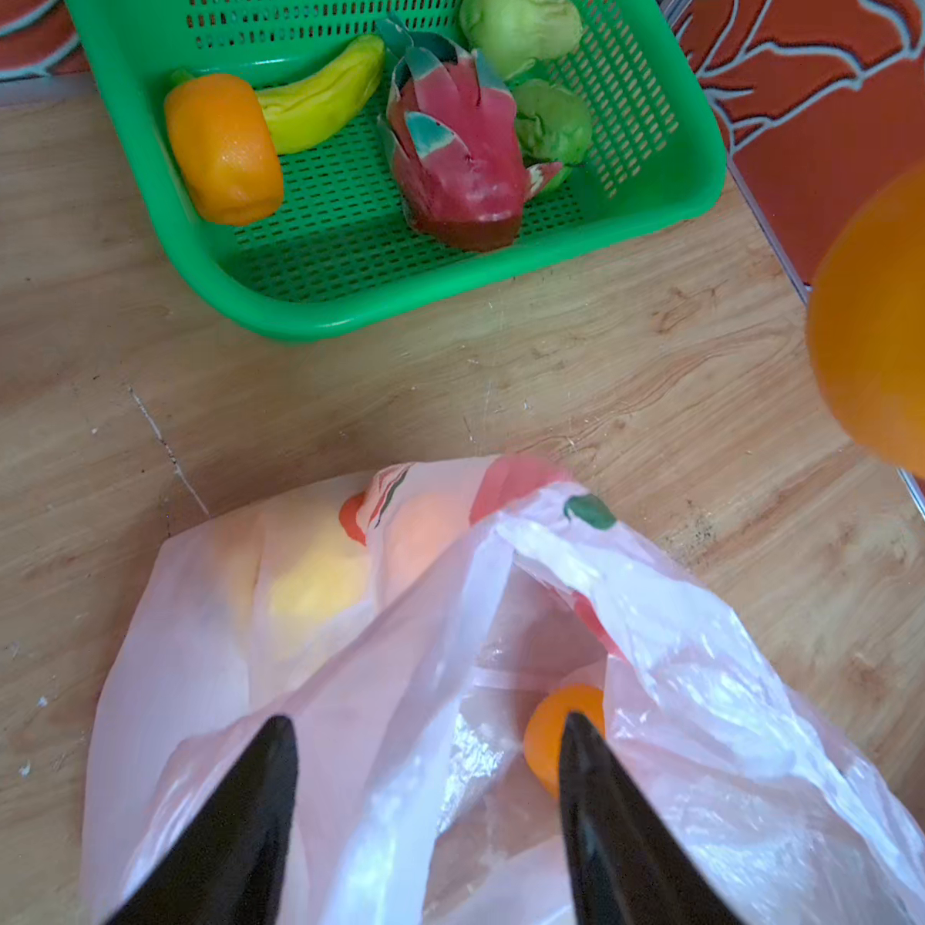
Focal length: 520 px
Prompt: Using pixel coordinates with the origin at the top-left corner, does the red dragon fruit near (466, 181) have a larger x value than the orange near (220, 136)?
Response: Yes.

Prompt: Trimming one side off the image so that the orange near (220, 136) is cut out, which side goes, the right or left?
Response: Left.

